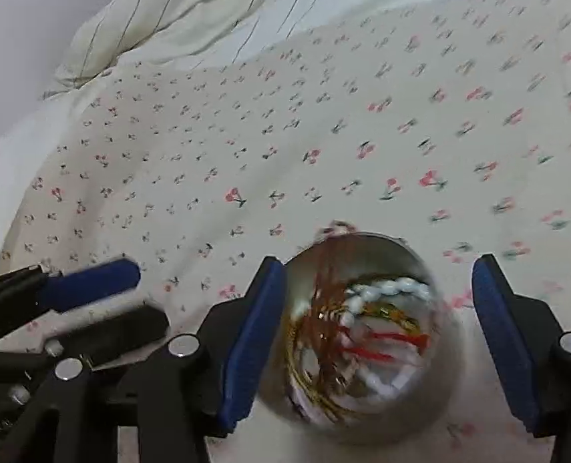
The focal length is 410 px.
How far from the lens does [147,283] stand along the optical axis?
35.6 cm

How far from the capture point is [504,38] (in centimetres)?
25.7

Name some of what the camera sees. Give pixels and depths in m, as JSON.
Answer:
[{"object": "bowl", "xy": [438, 405], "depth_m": 0.165}]

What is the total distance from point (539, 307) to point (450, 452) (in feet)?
0.348

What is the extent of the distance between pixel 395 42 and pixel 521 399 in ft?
1.126

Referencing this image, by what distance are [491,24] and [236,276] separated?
0.283 m

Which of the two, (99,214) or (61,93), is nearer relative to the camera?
(99,214)

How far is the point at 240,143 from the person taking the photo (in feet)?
1.259

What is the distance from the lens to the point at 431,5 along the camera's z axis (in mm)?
355

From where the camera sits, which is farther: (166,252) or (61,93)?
(61,93)

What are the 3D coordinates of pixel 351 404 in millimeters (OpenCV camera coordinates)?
(25, 75, 164)

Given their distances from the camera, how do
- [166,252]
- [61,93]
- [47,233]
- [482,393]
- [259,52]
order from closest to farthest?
[482,393] → [166,252] → [47,233] → [259,52] → [61,93]

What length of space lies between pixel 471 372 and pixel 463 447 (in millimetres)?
37

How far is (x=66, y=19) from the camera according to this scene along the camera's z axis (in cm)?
71.3

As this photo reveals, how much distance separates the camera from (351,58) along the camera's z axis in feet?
1.199

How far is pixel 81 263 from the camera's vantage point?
43.9cm

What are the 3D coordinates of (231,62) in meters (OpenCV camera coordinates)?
(-0.087, -0.240, 0.561)

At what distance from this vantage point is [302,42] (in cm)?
45.7
